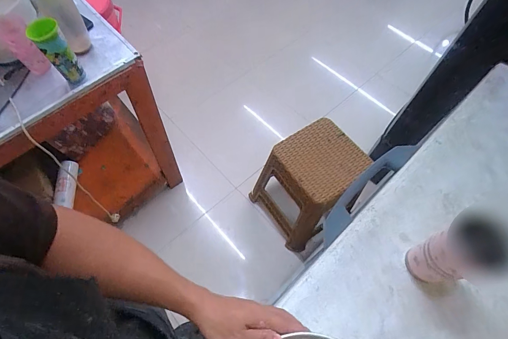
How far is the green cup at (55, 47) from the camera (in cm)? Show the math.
Edge pixels: (33, 20), (85, 77)
Real span: about 20.4 cm
Apparent span = sqrt((85 - 33)^2 + (77 - 20)^2) = 77 px
Focal length: about 300 px
Depth = focal length * real span / apparent span = 300 * 20.4 / 77 = 79.5 cm
